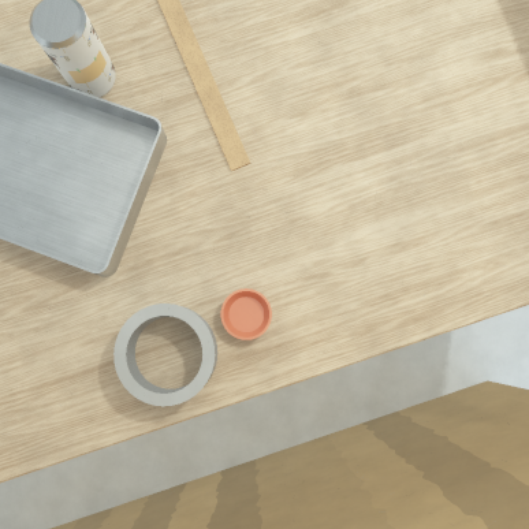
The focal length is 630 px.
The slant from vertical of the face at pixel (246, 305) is 89 deg.
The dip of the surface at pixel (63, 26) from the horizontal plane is 0 deg.
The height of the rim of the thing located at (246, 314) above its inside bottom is 1.5cm.
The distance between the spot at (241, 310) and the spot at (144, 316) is 10.5cm.
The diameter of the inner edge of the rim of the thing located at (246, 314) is 4.8cm.
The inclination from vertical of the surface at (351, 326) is 90 deg.
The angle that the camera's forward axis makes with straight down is 6 deg.
